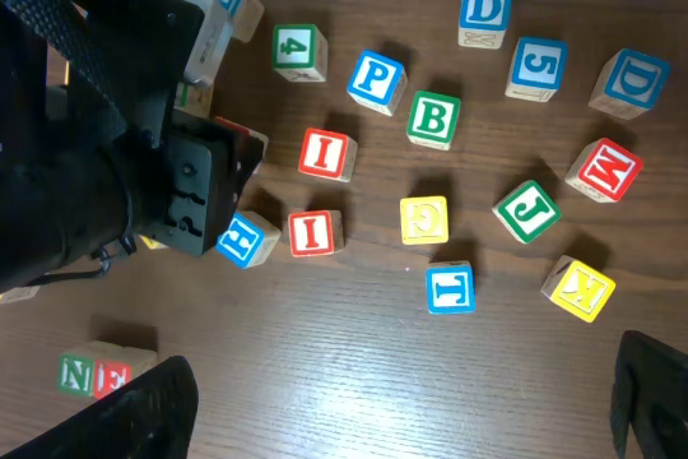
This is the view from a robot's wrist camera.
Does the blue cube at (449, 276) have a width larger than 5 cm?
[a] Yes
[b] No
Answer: [b]
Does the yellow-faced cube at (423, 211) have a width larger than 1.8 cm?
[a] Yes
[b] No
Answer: [a]
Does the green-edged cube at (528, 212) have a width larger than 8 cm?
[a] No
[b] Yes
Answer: [a]
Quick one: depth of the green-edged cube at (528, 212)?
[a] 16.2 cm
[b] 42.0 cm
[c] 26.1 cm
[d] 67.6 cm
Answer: [c]
